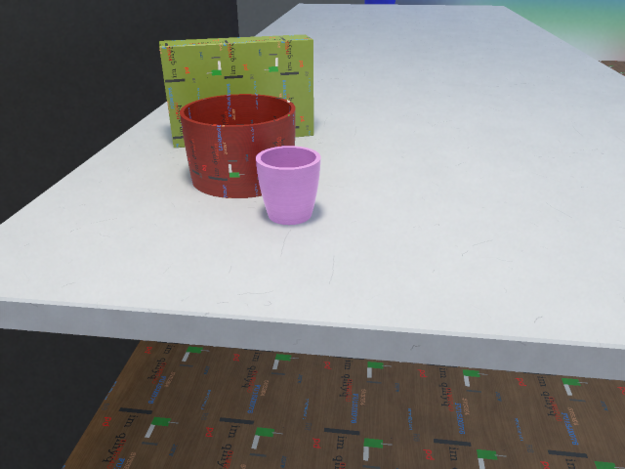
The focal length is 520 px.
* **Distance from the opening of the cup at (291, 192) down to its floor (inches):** 2.1in
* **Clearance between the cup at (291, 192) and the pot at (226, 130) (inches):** 0.7in
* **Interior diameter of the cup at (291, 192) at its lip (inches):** 1.9in
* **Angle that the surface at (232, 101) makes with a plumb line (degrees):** 2°
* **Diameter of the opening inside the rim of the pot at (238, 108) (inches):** 4.2in
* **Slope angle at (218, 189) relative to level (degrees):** 86°
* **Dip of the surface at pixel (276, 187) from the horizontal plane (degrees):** 84°
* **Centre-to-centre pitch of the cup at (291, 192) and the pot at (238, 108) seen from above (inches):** 4.1in
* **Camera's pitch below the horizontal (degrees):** 30°
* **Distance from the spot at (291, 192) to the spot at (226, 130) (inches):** 3.6in
